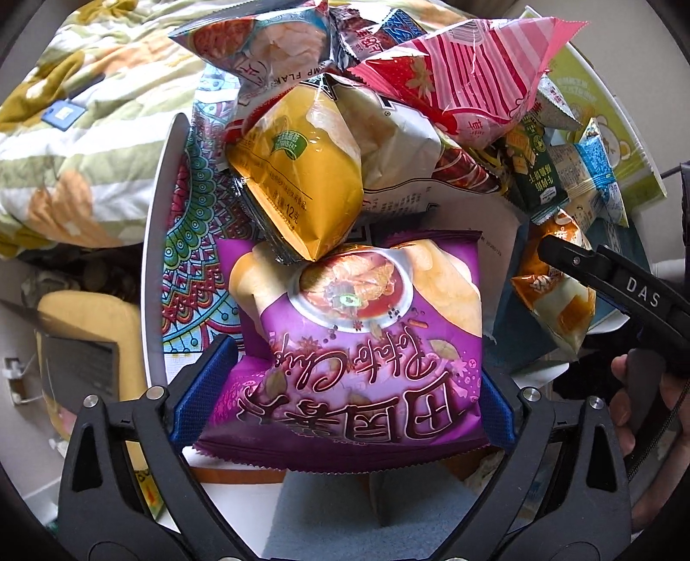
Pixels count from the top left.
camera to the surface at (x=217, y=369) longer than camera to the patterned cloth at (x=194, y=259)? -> No.
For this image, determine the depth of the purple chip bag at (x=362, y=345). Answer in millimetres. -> Around 78 millimetres.
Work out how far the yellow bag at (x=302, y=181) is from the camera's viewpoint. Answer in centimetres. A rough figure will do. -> 8 centimetres from the camera.
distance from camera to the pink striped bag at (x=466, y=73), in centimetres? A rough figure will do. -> The depth is 10 centimetres.
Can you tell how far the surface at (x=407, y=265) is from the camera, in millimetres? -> I'd estimate 88 millimetres.
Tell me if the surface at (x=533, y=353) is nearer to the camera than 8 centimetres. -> No.
